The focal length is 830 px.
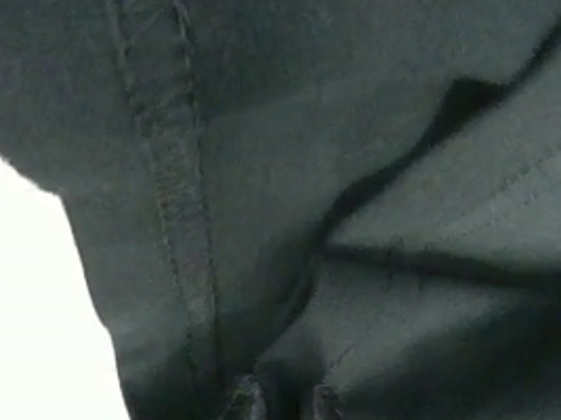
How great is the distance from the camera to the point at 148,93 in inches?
3.45

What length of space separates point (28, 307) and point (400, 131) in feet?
0.297

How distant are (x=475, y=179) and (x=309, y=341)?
44 millimetres

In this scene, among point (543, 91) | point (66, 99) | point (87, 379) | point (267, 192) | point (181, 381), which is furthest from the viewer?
point (87, 379)

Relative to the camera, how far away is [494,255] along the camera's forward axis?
0.141 metres

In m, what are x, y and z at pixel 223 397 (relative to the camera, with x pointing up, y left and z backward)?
(-0.037, 0.011, -0.159)

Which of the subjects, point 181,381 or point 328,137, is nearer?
point 328,137

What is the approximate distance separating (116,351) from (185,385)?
0.049ft

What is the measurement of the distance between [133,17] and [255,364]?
0.084 m

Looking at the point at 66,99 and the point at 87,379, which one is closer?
the point at 66,99

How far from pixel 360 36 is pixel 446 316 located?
7.2cm

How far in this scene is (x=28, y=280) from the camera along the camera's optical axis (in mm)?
162

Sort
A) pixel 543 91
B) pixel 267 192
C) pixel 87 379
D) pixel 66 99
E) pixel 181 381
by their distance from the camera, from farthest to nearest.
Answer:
1. pixel 87 379
2. pixel 181 381
3. pixel 267 192
4. pixel 543 91
5. pixel 66 99

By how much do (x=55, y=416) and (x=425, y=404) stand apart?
90 mm

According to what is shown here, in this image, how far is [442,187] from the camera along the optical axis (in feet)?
0.413

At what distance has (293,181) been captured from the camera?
4.92 inches

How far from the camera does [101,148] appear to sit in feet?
0.295

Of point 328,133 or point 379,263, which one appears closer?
point 328,133

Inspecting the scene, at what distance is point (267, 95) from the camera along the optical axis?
91 mm

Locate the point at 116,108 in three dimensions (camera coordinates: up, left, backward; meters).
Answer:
(0.010, 0.017, -0.087)

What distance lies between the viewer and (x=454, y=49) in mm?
94

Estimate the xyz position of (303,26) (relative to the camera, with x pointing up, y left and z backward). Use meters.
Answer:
(0.019, -0.002, -0.088)

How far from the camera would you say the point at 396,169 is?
0.408 feet
